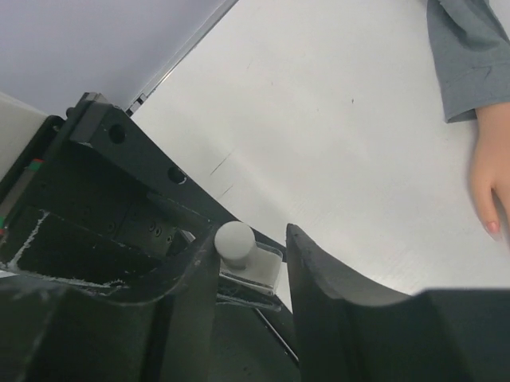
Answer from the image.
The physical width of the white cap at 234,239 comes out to 15 millimeters.
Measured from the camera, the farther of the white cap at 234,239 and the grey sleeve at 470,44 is the grey sleeve.
